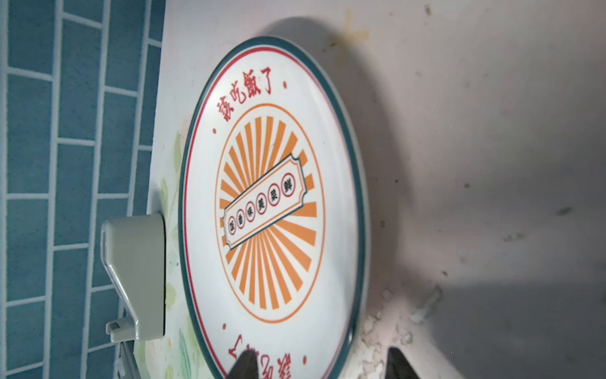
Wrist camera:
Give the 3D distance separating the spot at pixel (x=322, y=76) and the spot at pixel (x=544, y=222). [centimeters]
Around 8.5 cm

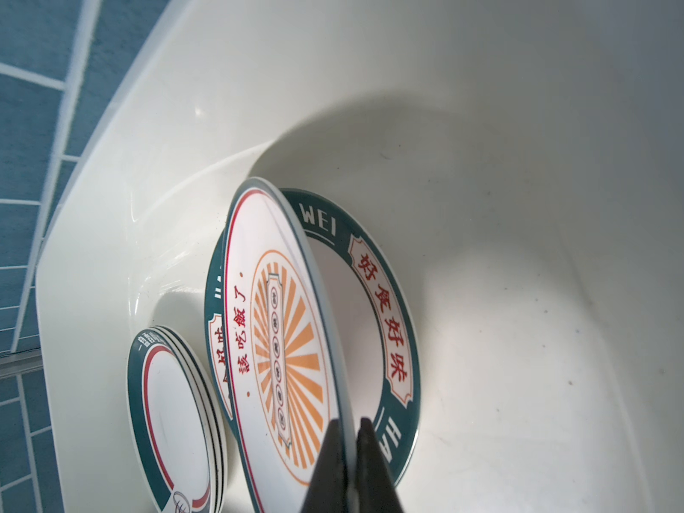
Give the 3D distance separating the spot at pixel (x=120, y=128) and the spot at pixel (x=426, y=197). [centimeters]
Around 14.9 cm

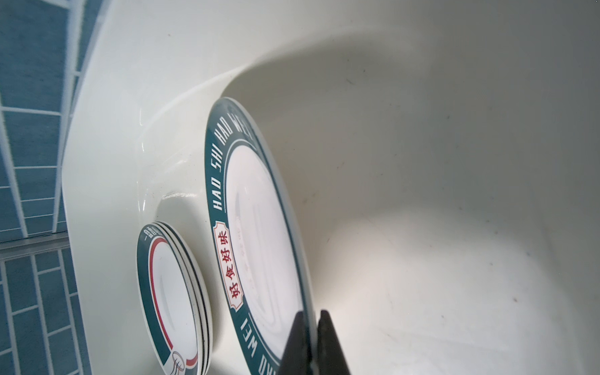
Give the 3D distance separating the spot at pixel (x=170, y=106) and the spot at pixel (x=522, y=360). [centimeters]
Around 24.1 cm

